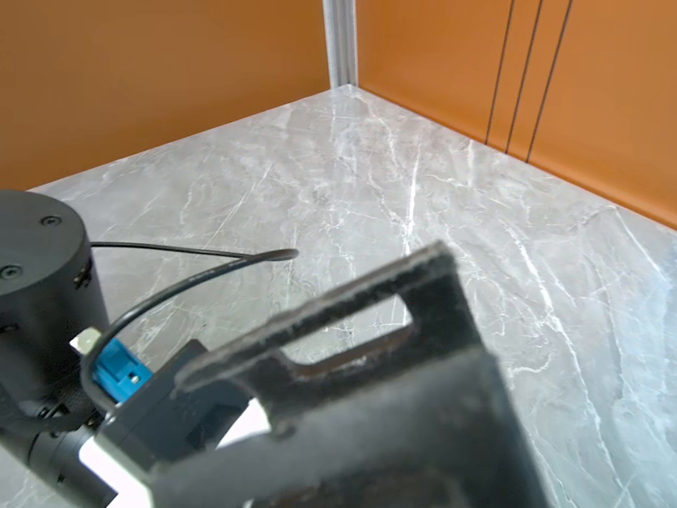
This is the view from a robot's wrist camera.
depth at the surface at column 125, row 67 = 56.8 cm
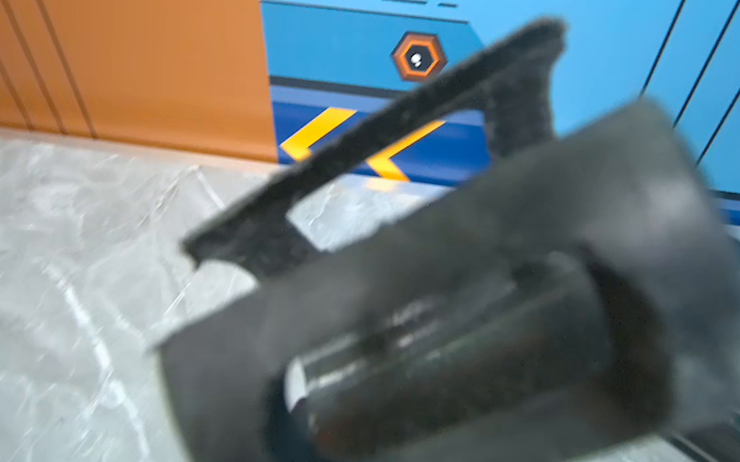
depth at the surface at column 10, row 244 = 36.0 cm
